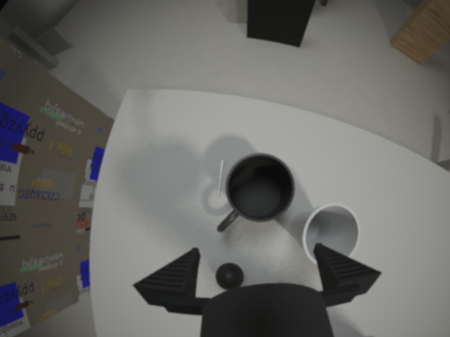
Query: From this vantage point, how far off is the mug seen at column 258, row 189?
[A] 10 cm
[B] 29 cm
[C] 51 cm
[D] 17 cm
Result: [B] 29 cm
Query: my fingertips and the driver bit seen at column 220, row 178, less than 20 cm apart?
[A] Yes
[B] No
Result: [A] Yes
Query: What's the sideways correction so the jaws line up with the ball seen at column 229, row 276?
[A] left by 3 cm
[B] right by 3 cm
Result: [A] left by 3 cm
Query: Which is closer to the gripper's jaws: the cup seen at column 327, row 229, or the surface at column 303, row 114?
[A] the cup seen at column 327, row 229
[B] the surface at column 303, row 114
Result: [A] the cup seen at column 327, row 229
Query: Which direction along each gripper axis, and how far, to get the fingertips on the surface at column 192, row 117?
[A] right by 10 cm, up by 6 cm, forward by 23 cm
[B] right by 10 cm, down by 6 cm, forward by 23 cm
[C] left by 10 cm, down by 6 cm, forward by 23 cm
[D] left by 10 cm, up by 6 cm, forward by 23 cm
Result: [D] left by 10 cm, up by 6 cm, forward by 23 cm
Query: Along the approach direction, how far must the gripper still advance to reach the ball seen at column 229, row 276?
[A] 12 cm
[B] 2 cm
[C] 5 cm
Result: [C] 5 cm
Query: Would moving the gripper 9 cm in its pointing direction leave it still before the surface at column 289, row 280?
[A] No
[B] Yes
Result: [A] No
